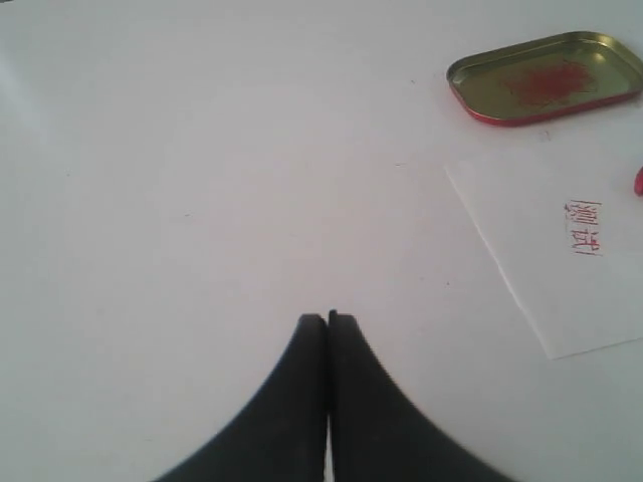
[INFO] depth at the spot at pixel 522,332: 23.6 centimeters
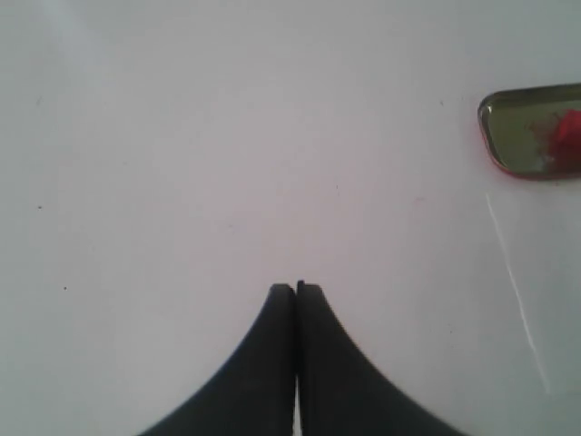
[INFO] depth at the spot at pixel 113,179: 36.6 centimeters
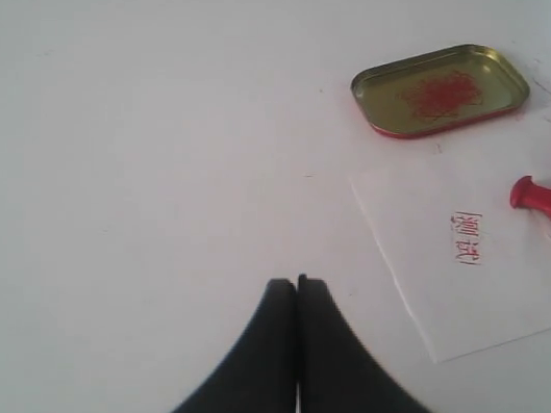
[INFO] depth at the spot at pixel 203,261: 32.7 centimeters
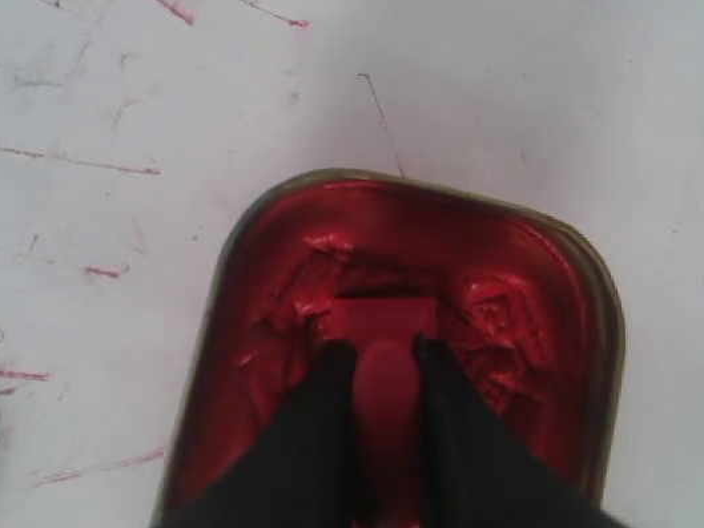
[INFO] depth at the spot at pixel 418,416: 10.0 centimeters
